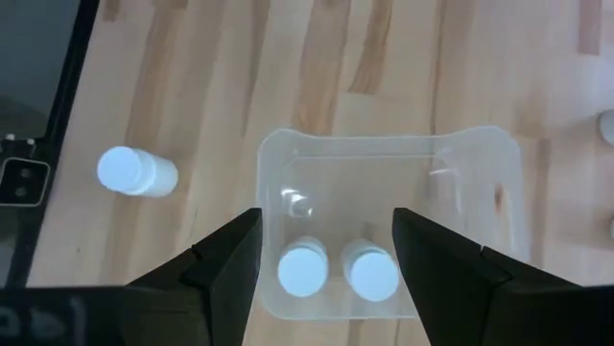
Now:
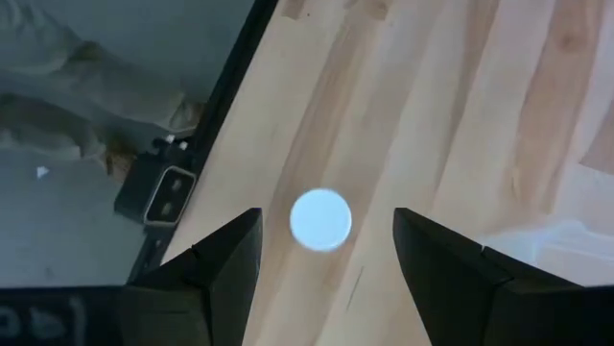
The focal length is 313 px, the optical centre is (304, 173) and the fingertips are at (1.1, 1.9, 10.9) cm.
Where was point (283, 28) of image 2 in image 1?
[105, 29]
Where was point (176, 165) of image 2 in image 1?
[16, 156]
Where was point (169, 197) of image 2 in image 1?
[20, 183]
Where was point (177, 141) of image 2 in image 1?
[22, 139]
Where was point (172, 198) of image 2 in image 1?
[24, 184]
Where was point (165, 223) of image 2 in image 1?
[24, 205]
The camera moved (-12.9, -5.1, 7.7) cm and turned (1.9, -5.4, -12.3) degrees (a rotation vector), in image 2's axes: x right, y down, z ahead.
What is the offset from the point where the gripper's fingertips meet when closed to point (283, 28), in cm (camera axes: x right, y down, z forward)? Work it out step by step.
In image 1: (105, 29)
Lens distortion: small
Corrected for the turn = (105, 29) rotated by (-1.9, 5.4, 12.3) degrees = (178, 14)
Shift in x = 178 − 283 = -105 px
Pixels from centre = 178 − 304 = -126 px
Depth = (focal length × move right − pixels from centre × move ahead) / shift = (313 × (-12.9) − (-126) × 7.7) / (-105) = (-4037.7 − (-970.2)) / (-105) = -3067.5 / (-105) = 29.2 cm
Right of the camera = (x − centre x) × depth / focal length = (283 − 304) × 29.2 / 313 = -2.0 cm
Down from the camera = (y − centre y) × depth / focal length = (28 − 173) × 29.2 / 313 = -13.5 cm
Offset = (right, down, depth) − fingertips = (-2.0, -13.5, 29.2) − (1.1, 1.9, 10.9) = (-3.1, -15.4, 18.3) cm
Would the fingertips close on that exact spot? no
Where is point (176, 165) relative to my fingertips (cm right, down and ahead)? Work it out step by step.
In image 1: (16, 156)
Lens distortion: small
Corrected for the turn = (16, 156) rotated by (-1.9, 5.4, 12.3) degrees = (75, 114)
Shift in x = 75 − 176 = -101 px
Pixels from centre = 75 − 304 = -229 px
Depth = (focal length × move right − pixels from centre × move ahead) / shift = (313 × (-12.9) − (-229) × 7.7) / (-101) = (-4037.7 − (-1763.3)) / (-101) = -2274.4 / (-101) = 22.5 cm
Right of the camera = (x − centre x) × depth / focal length = (176 − 304) × 22.5 / 313 = -9.2 cm
Down from the camera = (y − centre y) × depth / focal length = (165 − 173) × 22.5 / 313 = -0.6 cm
Offset = (right, down, depth) − fingertips = (-9.2, -0.6, 22.5) − (1.1, 1.9, 10.9) = (-10.3, -2.5, 11.6) cm
Would the fingertips close on that exact spot? no
